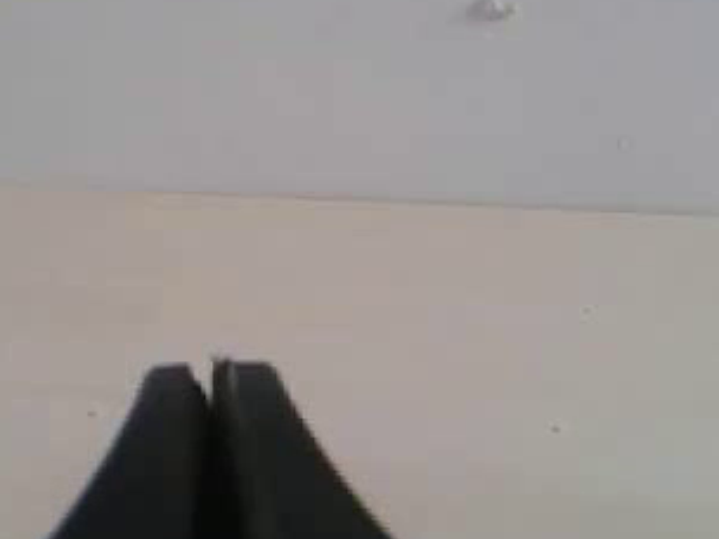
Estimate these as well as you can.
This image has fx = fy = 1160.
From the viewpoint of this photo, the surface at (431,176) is 70.1 cm away.
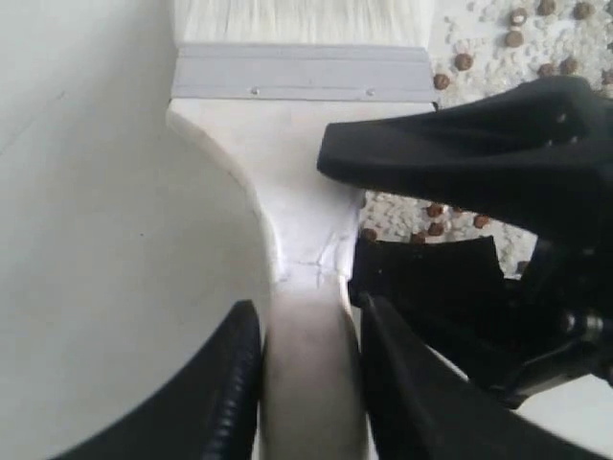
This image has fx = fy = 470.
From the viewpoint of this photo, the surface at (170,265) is 22.4 cm away.
